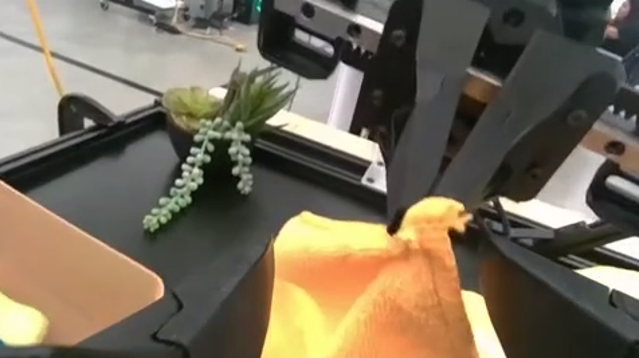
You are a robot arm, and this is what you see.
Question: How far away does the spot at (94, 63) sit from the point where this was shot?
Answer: I'd estimate 303.1 centimeters.

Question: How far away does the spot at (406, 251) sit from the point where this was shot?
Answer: I'd estimate 10.3 centimeters.

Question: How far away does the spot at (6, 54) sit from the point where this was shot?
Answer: I'd estimate 286.4 centimeters.

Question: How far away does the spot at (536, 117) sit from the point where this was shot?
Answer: I'd estimate 12.5 centimeters.

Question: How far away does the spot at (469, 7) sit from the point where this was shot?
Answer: I'd estimate 13.5 centimeters.

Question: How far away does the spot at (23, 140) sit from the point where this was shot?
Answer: I'd estimate 207.8 centimeters.

